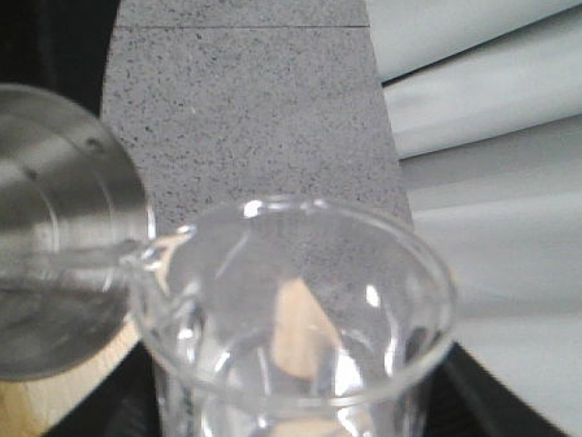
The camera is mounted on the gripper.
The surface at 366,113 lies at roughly 52 cm from the camera.
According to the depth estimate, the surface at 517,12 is 47 cm from the camera.
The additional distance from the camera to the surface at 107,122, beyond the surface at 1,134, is 22 cm.
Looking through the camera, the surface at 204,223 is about 10 cm away.
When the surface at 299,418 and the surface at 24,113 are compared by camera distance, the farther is the surface at 24,113.
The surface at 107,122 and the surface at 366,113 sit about 25 cm from each other.
